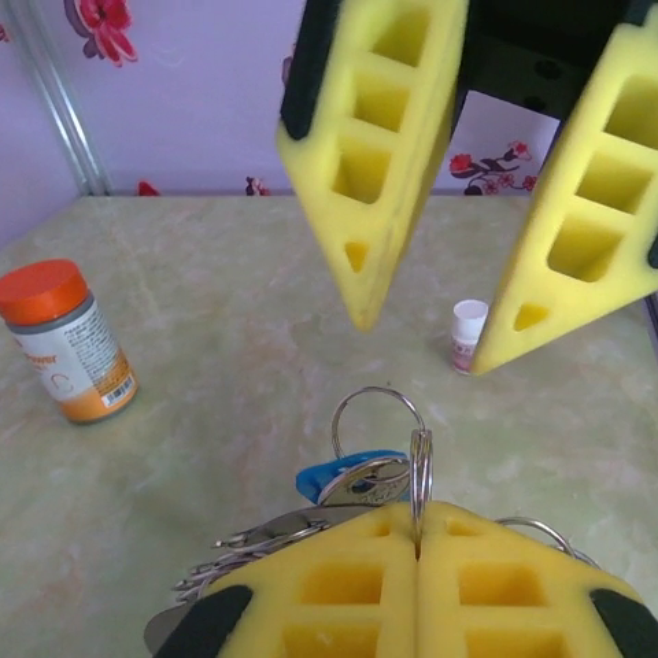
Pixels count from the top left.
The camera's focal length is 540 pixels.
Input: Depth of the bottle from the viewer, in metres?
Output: 0.345
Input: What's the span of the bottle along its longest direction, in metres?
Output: 0.114
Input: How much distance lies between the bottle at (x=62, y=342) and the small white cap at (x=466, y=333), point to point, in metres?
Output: 0.267
